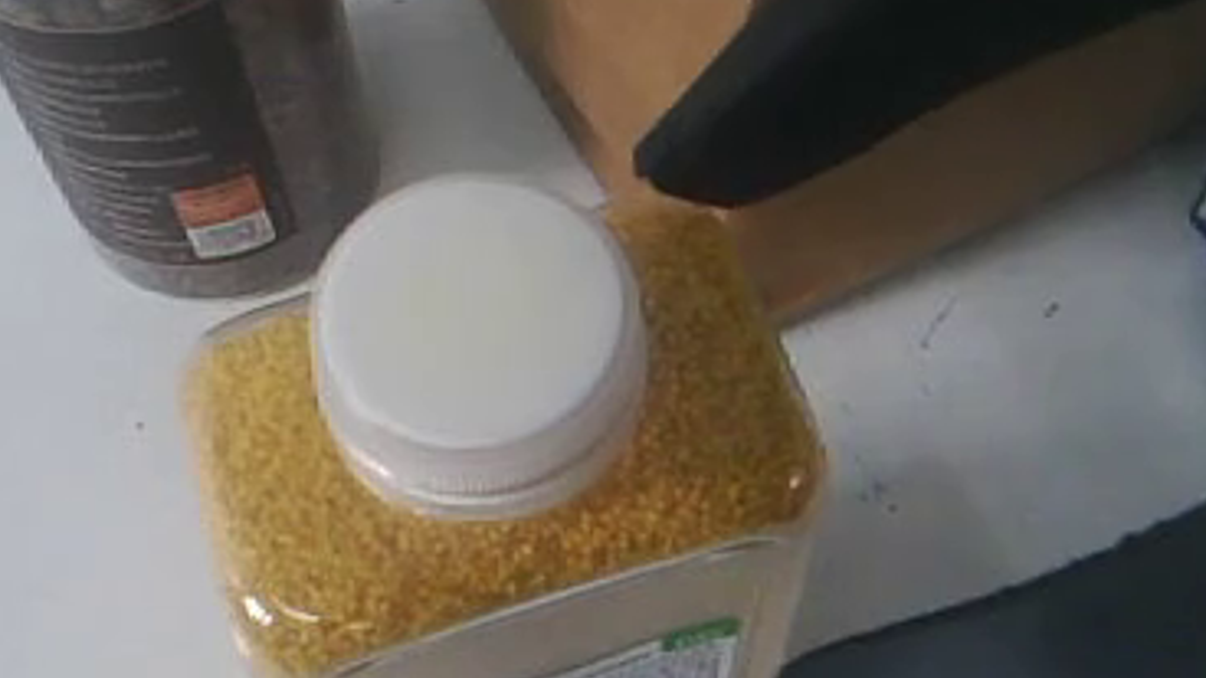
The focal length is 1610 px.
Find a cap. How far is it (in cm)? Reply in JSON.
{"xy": [480, 312], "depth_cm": 18.6}
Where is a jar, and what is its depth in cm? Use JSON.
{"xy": [509, 463], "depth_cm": 18.0}
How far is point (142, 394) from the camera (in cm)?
36.9
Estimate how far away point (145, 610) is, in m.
0.344
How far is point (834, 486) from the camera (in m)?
0.344
